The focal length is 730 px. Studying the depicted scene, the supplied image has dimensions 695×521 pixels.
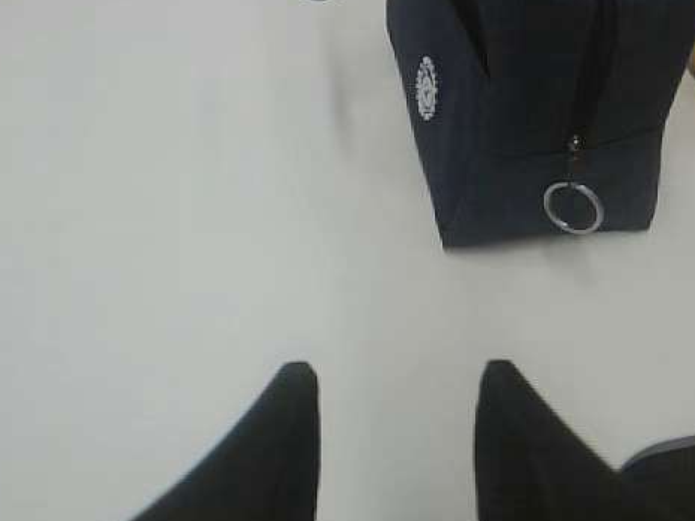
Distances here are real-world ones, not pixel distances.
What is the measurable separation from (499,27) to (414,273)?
15.7cm

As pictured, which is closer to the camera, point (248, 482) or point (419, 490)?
point (248, 482)

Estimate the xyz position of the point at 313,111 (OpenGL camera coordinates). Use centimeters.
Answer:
(-2.2, 9.8, -47.6)

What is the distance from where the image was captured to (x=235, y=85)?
1.616 ft

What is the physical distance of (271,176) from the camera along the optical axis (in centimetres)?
44.5

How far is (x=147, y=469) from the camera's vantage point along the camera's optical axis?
1.141 ft

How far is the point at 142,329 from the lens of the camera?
39.0 centimetres

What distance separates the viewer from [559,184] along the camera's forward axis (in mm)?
341

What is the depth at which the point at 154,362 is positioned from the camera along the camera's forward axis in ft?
1.243

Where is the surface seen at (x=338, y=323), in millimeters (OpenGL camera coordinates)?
(-5, -33, -384)

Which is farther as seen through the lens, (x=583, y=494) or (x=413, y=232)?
(x=413, y=232)

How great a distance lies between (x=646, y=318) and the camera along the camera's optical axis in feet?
1.226

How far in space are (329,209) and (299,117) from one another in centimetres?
8.0

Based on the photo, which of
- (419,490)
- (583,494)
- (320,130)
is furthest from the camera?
(320,130)

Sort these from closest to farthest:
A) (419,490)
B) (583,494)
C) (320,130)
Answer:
(583,494) → (419,490) → (320,130)

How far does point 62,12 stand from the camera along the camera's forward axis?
0.546 m

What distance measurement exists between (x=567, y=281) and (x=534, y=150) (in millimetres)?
95

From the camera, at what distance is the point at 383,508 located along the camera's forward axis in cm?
32.9

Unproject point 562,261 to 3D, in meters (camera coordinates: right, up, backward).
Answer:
(0.118, -0.001, -0.397)

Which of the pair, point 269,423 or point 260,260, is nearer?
point 269,423

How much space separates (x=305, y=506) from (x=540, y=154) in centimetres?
25.3

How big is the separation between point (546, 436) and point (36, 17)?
1.822 feet

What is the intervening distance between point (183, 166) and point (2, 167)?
11.0 centimetres
